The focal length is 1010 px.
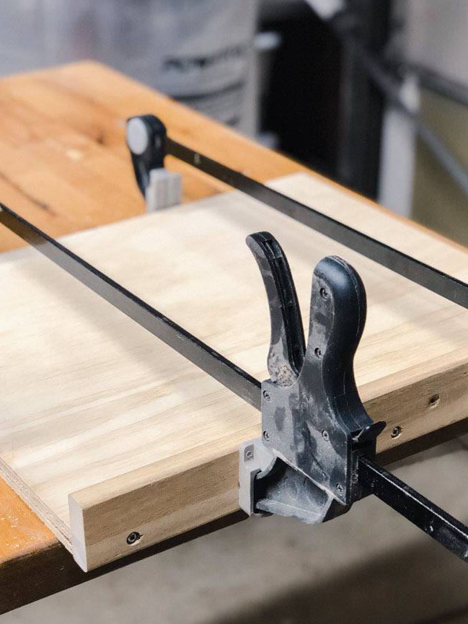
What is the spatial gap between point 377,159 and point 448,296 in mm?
1928

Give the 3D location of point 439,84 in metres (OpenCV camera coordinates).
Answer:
(0.47, -0.52, 2.32)

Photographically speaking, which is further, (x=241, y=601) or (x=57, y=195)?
(x=241, y=601)

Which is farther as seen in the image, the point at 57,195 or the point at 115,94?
the point at 115,94

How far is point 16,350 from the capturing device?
30.7 inches

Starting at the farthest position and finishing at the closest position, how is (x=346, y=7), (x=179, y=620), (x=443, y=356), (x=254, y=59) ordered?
(x=346, y=7), (x=254, y=59), (x=179, y=620), (x=443, y=356)

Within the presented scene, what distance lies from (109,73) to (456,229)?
1189mm

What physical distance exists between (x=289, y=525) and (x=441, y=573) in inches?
10.6

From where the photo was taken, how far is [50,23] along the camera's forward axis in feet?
5.94

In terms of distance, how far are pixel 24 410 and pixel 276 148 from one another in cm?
224

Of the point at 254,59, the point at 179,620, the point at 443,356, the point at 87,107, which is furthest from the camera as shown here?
the point at 254,59

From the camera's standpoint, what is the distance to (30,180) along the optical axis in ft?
3.72

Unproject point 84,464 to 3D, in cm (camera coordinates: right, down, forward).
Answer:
(-10, 10, 66)

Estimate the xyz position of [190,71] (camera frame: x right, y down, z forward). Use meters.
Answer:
(-0.08, -0.45, 1.90)

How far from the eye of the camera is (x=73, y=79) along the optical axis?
1.44 m

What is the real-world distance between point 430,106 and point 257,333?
1.73 metres

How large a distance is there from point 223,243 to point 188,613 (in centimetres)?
87

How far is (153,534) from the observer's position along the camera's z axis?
61cm

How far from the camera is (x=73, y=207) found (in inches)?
42.0

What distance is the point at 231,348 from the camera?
2.54 ft

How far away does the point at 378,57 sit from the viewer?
2.46 meters

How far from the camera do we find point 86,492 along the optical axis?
57 centimetres

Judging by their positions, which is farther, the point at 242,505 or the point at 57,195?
the point at 57,195
